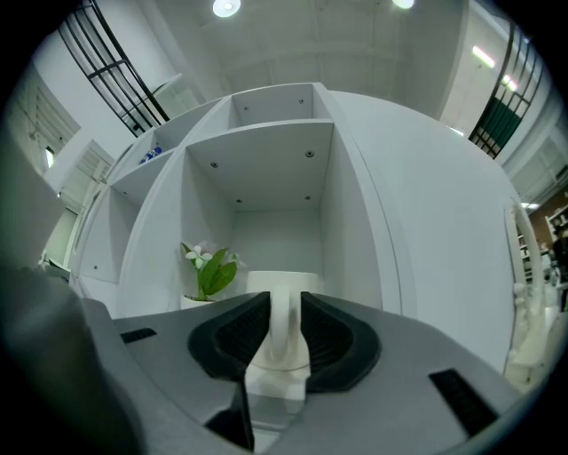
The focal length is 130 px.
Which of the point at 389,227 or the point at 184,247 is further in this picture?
the point at 184,247

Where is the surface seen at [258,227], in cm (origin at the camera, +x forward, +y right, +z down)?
(36.3, -7.2, 0.5)

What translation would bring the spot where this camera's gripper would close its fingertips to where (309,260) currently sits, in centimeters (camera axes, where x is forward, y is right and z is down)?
(20.1, 6.4, 2.9)

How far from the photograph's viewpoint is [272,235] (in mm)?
349

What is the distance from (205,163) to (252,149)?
0.103 metres

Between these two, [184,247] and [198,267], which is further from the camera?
[184,247]

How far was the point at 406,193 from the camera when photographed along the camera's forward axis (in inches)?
12.70

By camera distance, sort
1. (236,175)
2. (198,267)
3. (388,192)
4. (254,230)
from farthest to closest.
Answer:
(254,230)
(236,175)
(198,267)
(388,192)

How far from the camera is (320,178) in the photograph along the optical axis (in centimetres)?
26.3

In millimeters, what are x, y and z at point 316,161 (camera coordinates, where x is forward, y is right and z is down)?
(227, 57, -118)

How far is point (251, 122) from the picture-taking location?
15.77 inches

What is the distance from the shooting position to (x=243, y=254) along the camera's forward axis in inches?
13.38

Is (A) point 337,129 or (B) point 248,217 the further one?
(B) point 248,217

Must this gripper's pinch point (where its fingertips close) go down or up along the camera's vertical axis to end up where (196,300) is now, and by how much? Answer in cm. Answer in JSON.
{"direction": "down", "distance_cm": 4.9}

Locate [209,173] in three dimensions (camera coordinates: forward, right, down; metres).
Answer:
(0.253, -0.162, -0.111)

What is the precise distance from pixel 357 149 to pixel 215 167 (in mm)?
250

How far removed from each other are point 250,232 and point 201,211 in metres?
0.147

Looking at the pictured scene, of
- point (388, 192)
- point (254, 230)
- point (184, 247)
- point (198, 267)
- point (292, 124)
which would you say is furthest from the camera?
point (254, 230)

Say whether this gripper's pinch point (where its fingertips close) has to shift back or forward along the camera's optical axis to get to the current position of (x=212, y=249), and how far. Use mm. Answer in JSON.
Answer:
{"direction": "forward", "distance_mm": 72}

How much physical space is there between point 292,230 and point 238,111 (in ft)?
1.445

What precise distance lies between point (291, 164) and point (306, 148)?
1.67 inches

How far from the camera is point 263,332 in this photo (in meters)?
0.091

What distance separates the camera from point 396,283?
0.071 m

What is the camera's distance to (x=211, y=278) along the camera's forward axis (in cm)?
16.0

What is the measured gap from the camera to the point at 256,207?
14.63 inches

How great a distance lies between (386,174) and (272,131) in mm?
399

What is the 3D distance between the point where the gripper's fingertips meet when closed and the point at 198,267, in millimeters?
108
